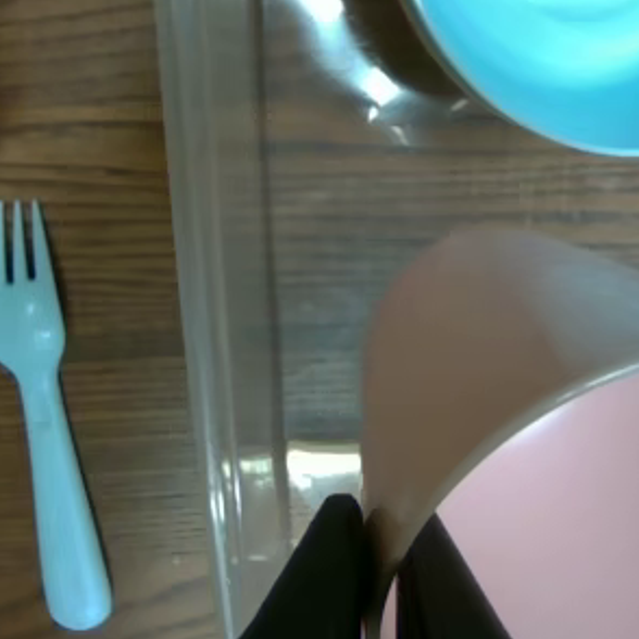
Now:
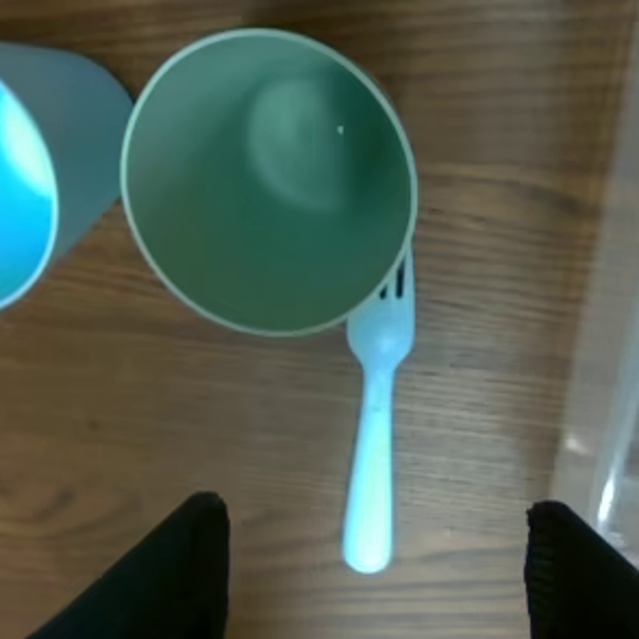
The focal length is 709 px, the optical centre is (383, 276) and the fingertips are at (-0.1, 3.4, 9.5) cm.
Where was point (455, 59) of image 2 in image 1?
out of view
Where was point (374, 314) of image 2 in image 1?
[7, 307]
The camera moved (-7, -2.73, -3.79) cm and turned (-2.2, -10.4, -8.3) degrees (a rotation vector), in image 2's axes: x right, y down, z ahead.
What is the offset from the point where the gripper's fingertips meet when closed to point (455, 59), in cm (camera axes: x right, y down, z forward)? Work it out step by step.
Match in image 1: out of view, so can't triangulate
Depth by eye ≈ 24.1 cm
Right of the camera = (x − centre x) × depth / focal length = (455 − 383) × 24.1 / 709 = 2.4 cm
Down from the camera = (y − centre y) × depth / focal length = (59 − 276) × 24.1 / 709 = -7.4 cm
From the fingertips = (right, down, depth) − fingertips = (2.4, -7.4, 24.1) − (-0.1, 3.4, 9.5) = (2.5, -10.8, 14.6) cm
If I closed now, would that point be between the fingertips? no
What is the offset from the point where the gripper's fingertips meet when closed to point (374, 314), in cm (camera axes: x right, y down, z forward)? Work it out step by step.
Match in image 1: (7, 307)
Lens distortion: small
Without the rotation = (7, 307) rotated by (2.2, 10.4, 8.3) degrees = (160, 237)
Parallax in x = 160 − 374 = -214 px
Pixels from centre = 160 − 383 = -223 px
Depth = (focal length × move right − pixels from centre × move ahead) / parallax = (709 × (-7) − (-223) × (-3.79)) / (-214) = (-4963 − 845.17) / (-214) = -5808.17 / (-214) = 27.1 cm
Right of the camera = (x − centre x) × depth / focal length = (374 − 383) × 27.1 / 709 = -0.3 cm
Down from the camera = (y − centre y) × depth / focal length = (314 − 276) × 27.1 / 709 = 1.5 cm
From the fingertips = (right, down, depth) − fingertips = (-0.3, 1.5, 27.1) − (-0.1, 3.4, 9.5) = (-0.2, -1.9, 17.6) cm
If I closed now, would that point be between the fingertips? no
